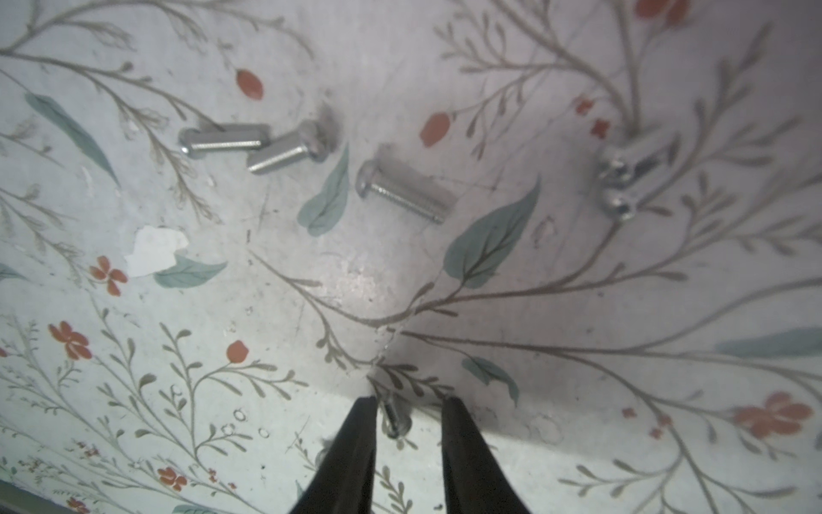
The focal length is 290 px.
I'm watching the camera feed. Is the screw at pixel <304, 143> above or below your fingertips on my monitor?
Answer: Above.
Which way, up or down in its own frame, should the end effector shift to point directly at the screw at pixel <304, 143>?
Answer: Up.
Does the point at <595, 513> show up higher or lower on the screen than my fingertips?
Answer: Lower.
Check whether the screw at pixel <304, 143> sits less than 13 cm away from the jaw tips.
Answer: Yes.
